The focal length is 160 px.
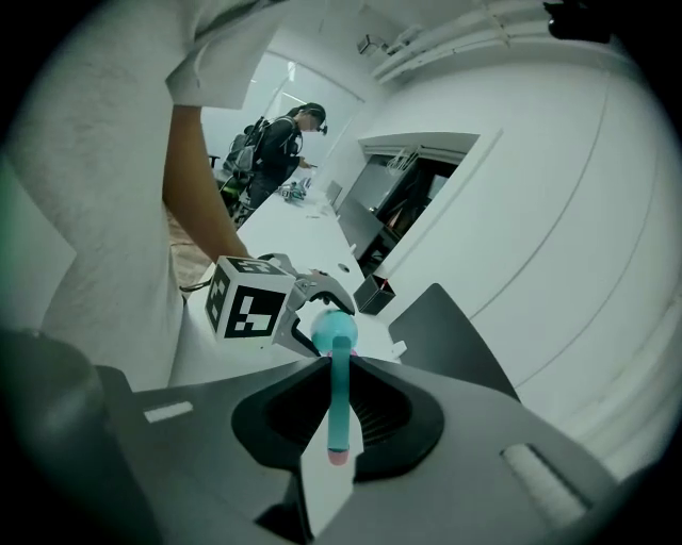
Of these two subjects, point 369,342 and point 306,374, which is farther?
point 369,342

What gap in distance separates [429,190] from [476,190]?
930mm

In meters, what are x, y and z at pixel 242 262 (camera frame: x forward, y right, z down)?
(0.141, -0.096, -0.011)

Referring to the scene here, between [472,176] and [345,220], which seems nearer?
[472,176]

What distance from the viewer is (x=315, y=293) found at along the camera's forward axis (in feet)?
0.702

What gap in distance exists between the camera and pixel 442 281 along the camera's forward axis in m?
0.639

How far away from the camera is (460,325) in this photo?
32.9 cm

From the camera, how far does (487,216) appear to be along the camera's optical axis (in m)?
0.518

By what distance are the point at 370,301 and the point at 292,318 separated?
366 mm

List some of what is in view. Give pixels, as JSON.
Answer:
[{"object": "person", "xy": [275, 149]}]

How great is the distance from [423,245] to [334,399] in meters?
0.826

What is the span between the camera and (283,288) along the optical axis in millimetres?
153

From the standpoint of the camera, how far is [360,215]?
0.988m

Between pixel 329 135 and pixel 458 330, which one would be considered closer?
pixel 458 330

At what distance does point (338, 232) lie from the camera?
1102 mm

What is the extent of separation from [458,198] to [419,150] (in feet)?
3.110

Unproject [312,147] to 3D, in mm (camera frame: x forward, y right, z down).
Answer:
(2030, -433, -1908)

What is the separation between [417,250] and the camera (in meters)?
0.788
